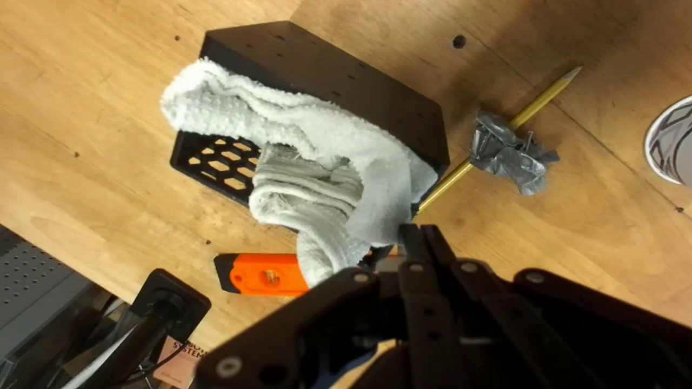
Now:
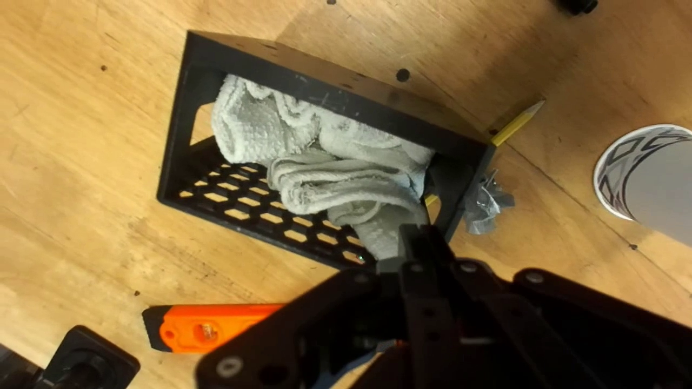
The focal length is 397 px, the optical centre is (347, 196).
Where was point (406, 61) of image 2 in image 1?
[463, 28]
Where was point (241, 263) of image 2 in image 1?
hidden
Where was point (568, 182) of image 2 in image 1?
[618, 147]
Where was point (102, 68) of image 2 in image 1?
[176, 38]
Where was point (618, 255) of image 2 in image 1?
[663, 217]
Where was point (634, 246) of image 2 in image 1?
[681, 209]
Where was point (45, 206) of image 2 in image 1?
[128, 164]
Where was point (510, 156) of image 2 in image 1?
[561, 120]
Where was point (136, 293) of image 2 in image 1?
[207, 242]
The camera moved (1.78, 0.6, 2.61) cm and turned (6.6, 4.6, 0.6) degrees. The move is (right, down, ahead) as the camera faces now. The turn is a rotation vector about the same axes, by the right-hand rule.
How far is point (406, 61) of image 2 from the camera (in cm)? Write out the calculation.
Same point in image 1: (463, 28)
Lens distortion: small
With the camera's turn undone = (463, 28) rotated by (-6.6, -4.6, -0.6) degrees = (424, 81)
Parallax in y = 81 - 61 = 20 px
Pixels from centre = 81 - 196 = -115 px
Depth = (focal length * move down - pixels from centre * move ahead) / parallax = (397 * 0.6 - (-115) * 2.61) / 20 = (238.2 - (-300.15)) / 20 = 538.35 / 20 = 26.9 cm
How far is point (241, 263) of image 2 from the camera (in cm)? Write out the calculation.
Same point in image 1: hidden, so can't triangulate
Depth ≈ 34.6 cm
